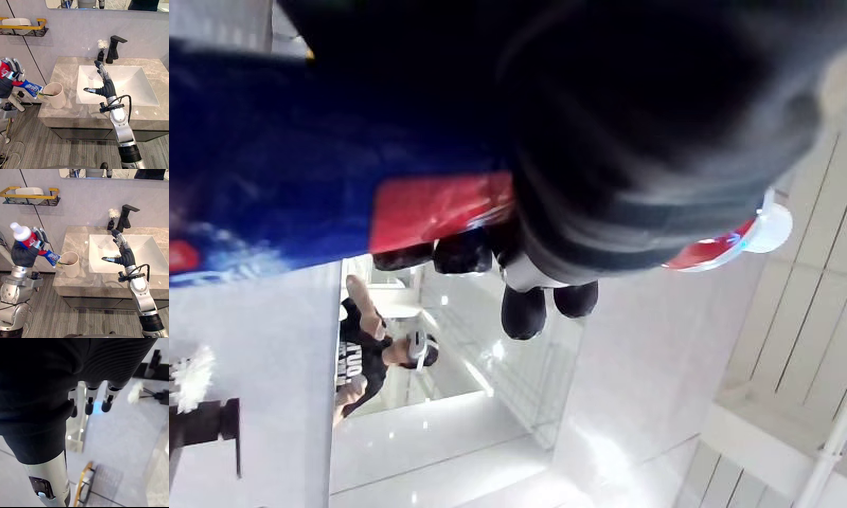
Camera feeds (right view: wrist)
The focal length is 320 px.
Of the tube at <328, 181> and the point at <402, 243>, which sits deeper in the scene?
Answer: The point at <402, 243>
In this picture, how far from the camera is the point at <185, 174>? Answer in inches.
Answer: 2.0 inches
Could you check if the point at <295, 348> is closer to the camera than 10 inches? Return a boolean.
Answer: False
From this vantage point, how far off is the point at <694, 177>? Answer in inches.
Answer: 2.4 inches
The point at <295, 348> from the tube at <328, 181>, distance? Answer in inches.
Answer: 21.2 inches
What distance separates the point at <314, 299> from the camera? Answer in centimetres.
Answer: 48.0 centimetres
